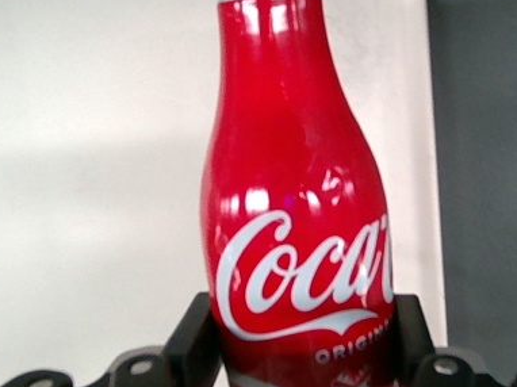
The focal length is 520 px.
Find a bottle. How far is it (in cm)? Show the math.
Location: (293, 196)
Opposite edges: (201, 192), (379, 179)
Size in pixels = √((379 - 201)² + (192 - 179)²) = 178 px
Actual size ≈ 4.3 cm
Depth = focal length × actual size / size in pixels = 520 × 4.3 / 178 = 12.6 cm
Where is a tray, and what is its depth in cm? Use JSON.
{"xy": [58, 37], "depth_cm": 26.9}
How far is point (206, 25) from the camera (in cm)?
26.3
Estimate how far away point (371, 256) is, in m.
0.124
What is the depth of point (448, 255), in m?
0.273
